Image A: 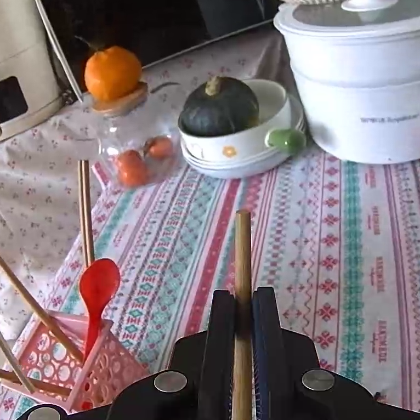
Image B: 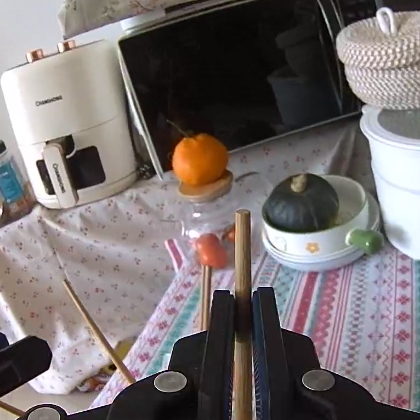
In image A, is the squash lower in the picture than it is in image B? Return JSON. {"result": "no"}
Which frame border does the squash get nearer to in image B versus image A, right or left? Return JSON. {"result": "right"}
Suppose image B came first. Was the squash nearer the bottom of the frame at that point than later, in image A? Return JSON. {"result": "yes"}
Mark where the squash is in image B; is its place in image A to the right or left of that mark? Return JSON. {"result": "left"}
